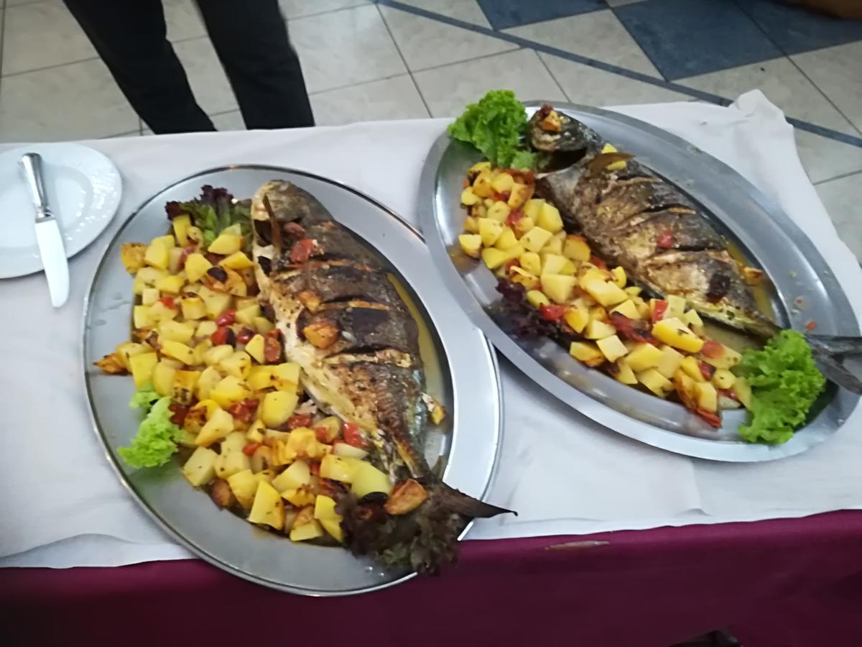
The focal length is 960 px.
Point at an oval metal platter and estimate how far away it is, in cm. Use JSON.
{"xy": [725, 216], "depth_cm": 134.4}
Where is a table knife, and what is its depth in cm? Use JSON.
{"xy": [47, 232], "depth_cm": 118.2}
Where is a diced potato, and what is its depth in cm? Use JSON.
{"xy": [677, 335], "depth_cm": 116.6}
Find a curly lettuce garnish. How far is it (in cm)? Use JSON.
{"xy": [779, 387], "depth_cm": 112.1}
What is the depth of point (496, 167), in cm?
135.8
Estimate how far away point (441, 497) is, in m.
0.994
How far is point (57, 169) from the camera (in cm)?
126.0
